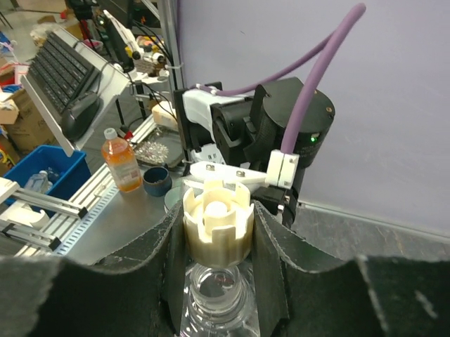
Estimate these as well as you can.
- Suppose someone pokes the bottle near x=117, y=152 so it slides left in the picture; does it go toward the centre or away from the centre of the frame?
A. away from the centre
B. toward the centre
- A.
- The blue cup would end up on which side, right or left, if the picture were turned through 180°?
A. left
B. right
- B.
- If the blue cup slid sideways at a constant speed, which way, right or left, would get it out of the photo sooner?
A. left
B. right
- A.
